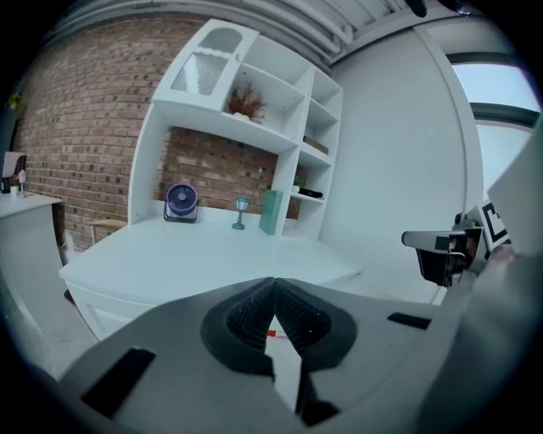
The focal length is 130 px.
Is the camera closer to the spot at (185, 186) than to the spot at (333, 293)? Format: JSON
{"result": false}
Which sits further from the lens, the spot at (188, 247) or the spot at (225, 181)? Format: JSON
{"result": "spot at (225, 181)"}
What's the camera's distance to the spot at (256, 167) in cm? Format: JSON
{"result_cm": 85.3}
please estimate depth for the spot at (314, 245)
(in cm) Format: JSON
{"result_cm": 68.8}
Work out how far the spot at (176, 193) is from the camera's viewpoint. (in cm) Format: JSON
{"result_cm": 53.5}
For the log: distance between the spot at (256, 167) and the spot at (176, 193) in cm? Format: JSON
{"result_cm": 53.1}
